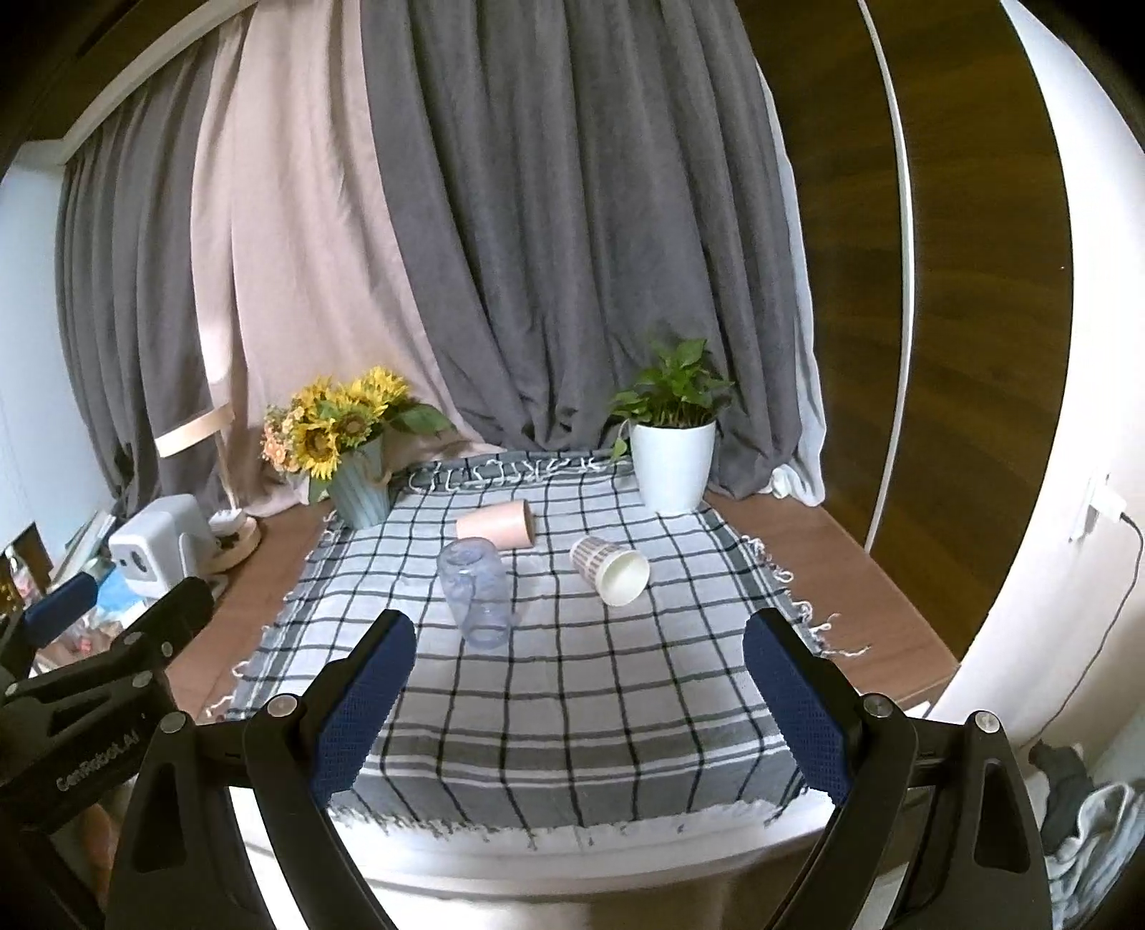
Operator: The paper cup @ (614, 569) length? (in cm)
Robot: around 10.1 centimetres
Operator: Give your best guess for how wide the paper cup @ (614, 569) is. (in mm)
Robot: around 64 millimetres
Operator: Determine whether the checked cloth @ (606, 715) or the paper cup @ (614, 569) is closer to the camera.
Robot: the checked cloth
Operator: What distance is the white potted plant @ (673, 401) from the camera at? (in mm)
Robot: around 661 millimetres
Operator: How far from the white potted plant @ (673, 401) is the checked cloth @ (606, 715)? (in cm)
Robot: around 46.3 centimetres
